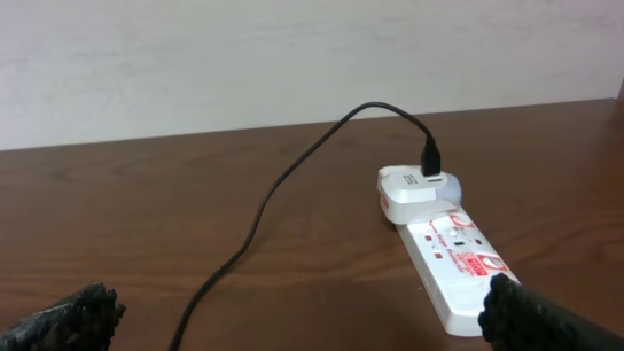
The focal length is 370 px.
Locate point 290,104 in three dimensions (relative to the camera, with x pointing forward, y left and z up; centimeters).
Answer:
(60.5, 3.5, 11.4)

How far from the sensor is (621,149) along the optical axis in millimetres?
492

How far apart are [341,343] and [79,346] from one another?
0.739 ft

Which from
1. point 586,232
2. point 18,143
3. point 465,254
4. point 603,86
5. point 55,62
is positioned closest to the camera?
point 465,254

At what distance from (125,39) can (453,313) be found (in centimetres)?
54.4

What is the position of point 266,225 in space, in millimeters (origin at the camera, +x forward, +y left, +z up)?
(394, 49, -53)

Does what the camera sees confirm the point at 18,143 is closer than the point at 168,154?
No

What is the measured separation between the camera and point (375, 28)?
0.560 metres

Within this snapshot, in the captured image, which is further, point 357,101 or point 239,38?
point 357,101

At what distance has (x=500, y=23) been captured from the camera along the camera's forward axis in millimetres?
574

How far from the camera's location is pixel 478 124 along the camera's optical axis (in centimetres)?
58.1

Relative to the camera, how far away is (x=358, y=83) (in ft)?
1.962

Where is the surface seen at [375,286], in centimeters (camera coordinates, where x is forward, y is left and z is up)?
(31.5, -5.3, -9.3)

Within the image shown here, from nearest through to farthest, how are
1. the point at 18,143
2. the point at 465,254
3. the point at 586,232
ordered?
the point at 465,254 → the point at 586,232 → the point at 18,143

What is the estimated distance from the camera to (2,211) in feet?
1.450

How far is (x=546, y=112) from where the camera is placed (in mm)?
604

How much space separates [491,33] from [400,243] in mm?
402

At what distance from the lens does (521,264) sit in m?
0.332

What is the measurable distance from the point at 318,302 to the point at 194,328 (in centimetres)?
10.0

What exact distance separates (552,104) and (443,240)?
447 millimetres

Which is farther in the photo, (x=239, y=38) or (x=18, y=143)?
(x=18, y=143)

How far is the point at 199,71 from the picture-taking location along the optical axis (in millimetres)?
564

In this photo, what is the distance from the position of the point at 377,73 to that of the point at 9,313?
0.543 m
